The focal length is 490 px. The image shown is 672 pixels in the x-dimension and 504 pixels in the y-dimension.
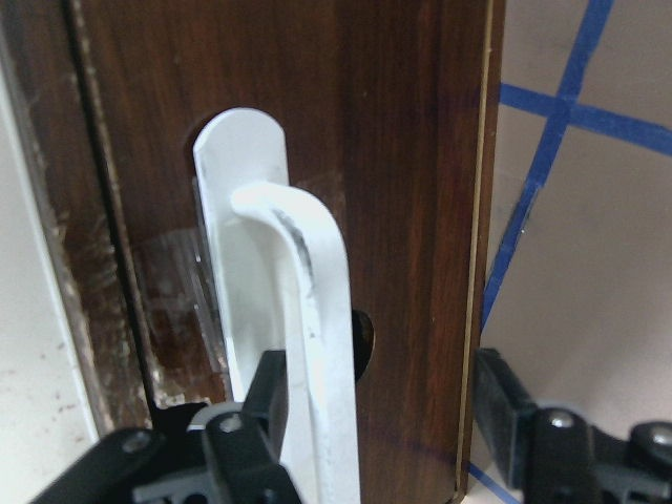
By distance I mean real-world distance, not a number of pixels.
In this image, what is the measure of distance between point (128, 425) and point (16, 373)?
32 mm

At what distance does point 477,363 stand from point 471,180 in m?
0.123

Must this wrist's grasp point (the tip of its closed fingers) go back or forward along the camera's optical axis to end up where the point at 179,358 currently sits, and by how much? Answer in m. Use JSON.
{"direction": "back", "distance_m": 0.019}

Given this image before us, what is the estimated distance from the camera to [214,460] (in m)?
0.090

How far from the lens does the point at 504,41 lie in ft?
0.758

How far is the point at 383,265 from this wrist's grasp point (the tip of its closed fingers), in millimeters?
58

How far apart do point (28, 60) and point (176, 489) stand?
0.303 feet

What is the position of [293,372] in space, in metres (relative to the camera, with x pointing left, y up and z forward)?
(0.016, -0.039, 0.156)

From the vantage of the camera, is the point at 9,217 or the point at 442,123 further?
the point at 442,123

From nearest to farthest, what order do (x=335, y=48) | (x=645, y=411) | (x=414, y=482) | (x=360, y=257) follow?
(x=335, y=48)
(x=360, y=257)
(x=645, y=411)
(x=414, y=482)

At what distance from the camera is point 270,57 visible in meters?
0.141

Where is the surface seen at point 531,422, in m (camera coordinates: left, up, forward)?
(-0.041, -0.037, 0.106)

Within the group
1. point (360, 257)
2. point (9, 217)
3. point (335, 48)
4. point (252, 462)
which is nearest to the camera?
point (252, 462)

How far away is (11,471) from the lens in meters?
0.124

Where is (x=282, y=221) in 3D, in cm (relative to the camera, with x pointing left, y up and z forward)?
(1.5, 0.7, 12.3)

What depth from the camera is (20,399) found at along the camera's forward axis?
121 mm

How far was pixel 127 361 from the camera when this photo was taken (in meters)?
0.131

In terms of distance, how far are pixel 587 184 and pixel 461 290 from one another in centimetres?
8.0

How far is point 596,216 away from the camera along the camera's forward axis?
226 mm

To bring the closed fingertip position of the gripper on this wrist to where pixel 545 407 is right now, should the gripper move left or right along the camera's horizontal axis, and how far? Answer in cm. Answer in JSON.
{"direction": "right", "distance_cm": 3.4}

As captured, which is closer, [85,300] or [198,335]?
[85,300]

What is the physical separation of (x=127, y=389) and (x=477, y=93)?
18.9 cm

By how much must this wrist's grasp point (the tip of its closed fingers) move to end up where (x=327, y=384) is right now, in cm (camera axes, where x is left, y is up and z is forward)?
(1.6, 0.2, -2.7)

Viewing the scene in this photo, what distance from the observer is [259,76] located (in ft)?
0.457

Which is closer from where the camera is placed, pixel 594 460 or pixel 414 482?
pixel 594 460

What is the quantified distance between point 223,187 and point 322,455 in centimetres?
8.2

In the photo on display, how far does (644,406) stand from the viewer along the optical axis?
236 millimetres
